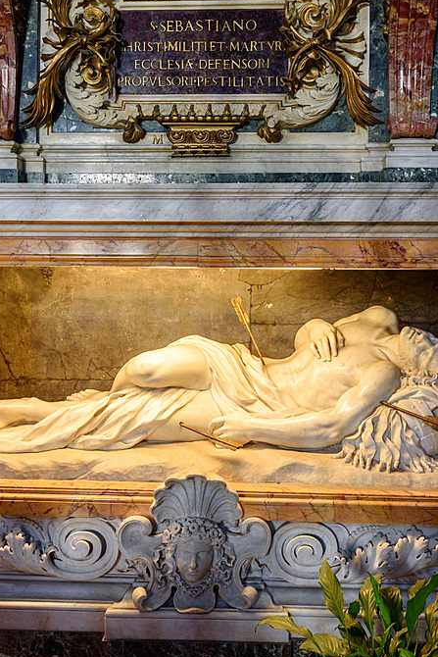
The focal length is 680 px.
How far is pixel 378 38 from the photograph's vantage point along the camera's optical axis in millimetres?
3364

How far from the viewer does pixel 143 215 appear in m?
3.06

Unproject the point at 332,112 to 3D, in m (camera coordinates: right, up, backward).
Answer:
(0.59, 1.11, -3.42)

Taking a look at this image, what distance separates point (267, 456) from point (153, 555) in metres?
0.69

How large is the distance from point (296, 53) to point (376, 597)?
8.29 feet

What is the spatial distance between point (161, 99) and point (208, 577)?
91.7 inches

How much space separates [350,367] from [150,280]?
125 centimetres

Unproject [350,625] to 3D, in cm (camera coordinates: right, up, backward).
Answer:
(47, -105, -251)

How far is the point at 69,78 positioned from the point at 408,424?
2.45 m

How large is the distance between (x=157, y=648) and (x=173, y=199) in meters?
1.97

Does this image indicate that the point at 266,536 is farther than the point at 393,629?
Yes

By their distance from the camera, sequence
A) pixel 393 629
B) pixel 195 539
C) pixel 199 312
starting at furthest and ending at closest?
pixel 199 312 > pixel 195 539 > pixel 393 629

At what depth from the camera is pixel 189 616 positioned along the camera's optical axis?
3.10 meters

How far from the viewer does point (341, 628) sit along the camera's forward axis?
253 cm

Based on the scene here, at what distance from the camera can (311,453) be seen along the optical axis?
11.0 ft

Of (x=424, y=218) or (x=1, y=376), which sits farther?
(x=1, y=376)

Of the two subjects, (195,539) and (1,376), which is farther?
(1,376)

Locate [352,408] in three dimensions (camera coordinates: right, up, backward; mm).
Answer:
(635, -377, -3261)

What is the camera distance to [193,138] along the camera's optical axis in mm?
3426

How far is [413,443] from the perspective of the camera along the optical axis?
3.25m

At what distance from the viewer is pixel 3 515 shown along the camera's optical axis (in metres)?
3.23

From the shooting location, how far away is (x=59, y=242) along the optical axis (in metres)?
3.18

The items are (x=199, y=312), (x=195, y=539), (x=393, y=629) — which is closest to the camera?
(x=393, y=629)
